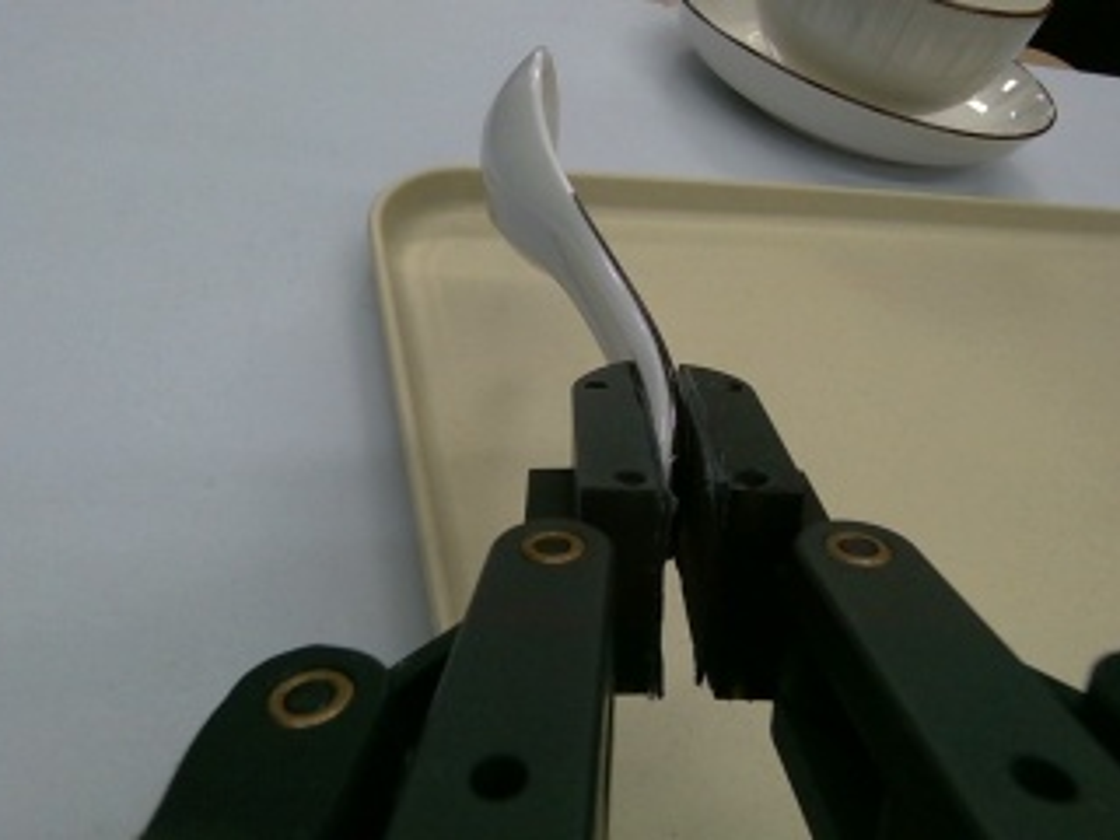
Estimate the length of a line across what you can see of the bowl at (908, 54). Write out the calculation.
Physical span ≈ 8.5 cm
Edge pixels: (785, 56), (1013, 56)
Span in the image = 1013 − 785 = 228 px
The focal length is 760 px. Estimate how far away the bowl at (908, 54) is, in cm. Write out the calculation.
Distance = focal length × physical span / span in the image = 760 × 8.5 / 228 = 28.3 cm
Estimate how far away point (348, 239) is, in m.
0.210
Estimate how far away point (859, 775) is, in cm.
6.6
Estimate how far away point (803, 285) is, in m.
0.238
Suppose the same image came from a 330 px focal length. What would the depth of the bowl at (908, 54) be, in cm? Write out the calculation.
Distance = focal length × physical span / span in the image = 330 × 8.5 / 228 = 12.3 cm
